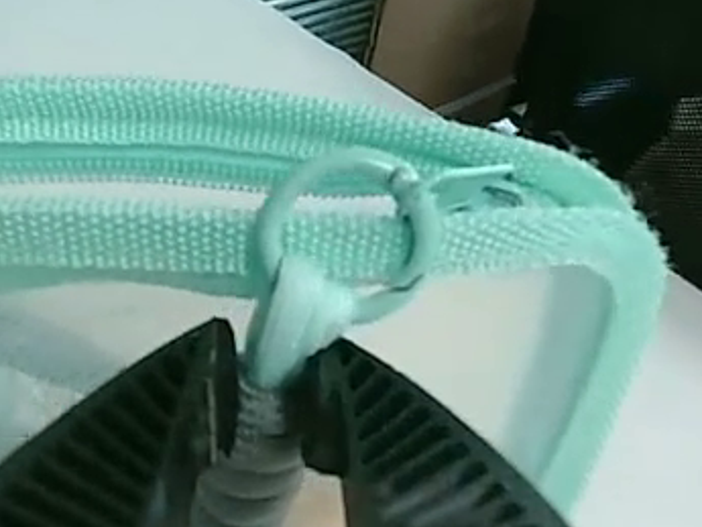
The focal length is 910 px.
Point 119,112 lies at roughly 6.0 in from the camera.
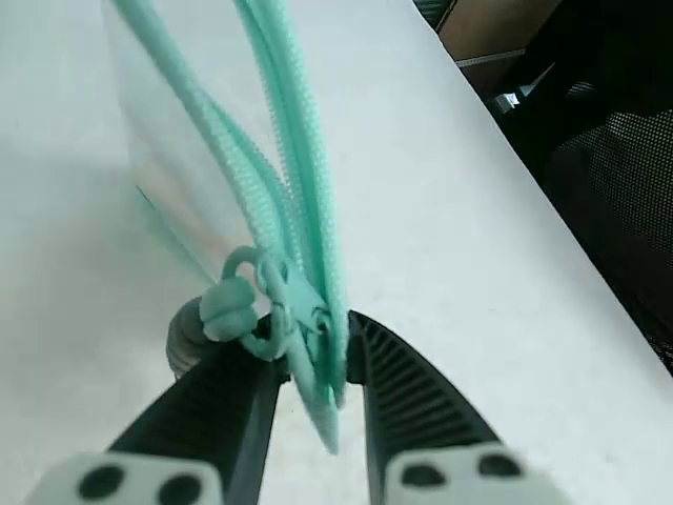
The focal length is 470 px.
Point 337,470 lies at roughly 10.9 in from the camera.
